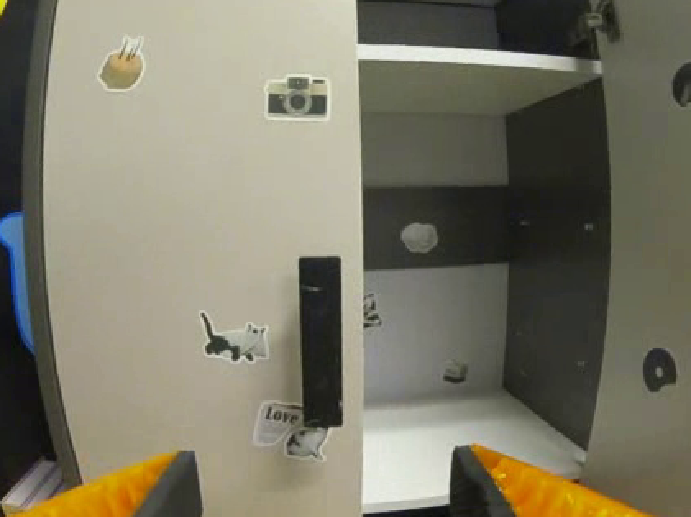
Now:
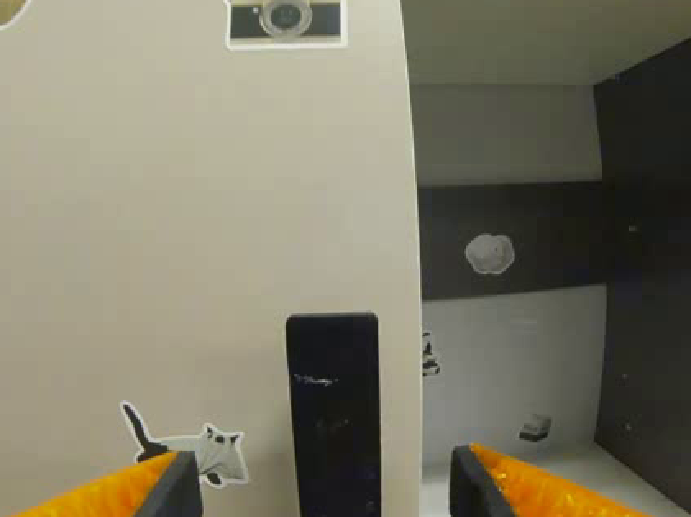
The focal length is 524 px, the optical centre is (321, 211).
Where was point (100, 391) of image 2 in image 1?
[185, 304]
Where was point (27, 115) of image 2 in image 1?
[145, 147]
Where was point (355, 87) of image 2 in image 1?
[334, 148]
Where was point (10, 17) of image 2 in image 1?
[129, 84]
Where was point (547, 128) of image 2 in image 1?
[471, 146]
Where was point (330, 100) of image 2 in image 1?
[320, 157]
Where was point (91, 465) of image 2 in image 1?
[171, 352]
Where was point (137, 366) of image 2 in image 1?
[208, 289]
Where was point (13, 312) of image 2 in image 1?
[133, 260]
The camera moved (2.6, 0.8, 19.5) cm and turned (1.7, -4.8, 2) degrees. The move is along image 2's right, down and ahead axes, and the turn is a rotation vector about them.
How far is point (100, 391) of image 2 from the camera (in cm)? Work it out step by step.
Match in image 1: (185, 304)
Lens distortion: too large to triangulate
Estimated depth ≈ 20.2 cm
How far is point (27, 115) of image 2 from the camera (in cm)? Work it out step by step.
Match in image 1: (145, 147)
Lens distortion: too large to triangulate
Estimated depth ≈ 20.4 cm
